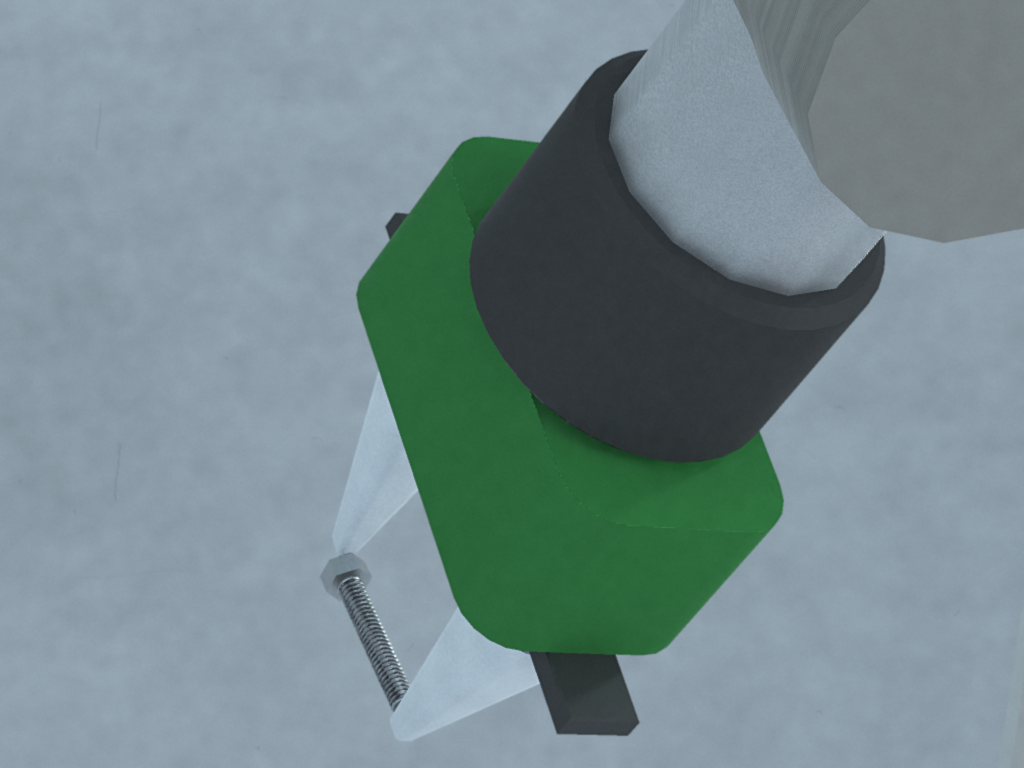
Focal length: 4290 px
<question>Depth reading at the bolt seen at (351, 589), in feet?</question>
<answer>3.1</answer>
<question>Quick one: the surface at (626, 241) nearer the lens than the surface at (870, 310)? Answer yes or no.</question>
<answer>yes</answer>
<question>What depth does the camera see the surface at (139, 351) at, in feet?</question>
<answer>9.2</answer>
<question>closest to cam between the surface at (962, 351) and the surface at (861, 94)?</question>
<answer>surface at (861, 94)</answer>
